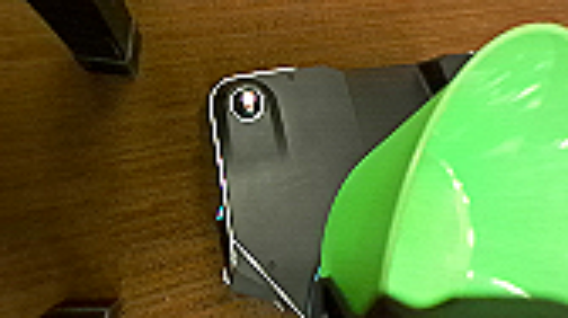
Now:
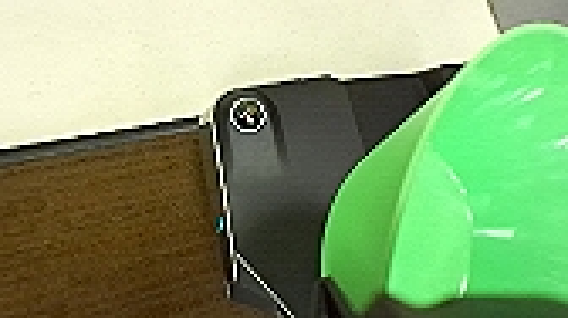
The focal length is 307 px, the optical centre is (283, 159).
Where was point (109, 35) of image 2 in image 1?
hidden
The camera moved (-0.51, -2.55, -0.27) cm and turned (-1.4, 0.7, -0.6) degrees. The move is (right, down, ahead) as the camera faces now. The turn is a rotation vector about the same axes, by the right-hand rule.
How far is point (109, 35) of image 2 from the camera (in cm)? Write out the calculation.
Match in image 1: hidden, so can't triangulate
Estimated depth ~ 74.2 cm
